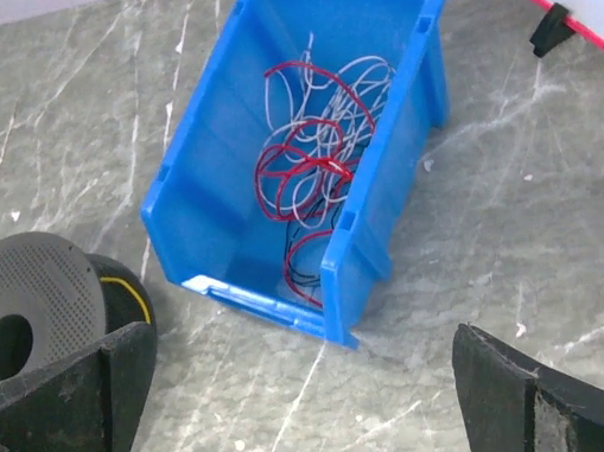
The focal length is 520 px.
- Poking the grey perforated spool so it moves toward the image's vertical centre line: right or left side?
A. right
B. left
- B.
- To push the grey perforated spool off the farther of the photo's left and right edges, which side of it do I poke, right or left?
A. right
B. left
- B.
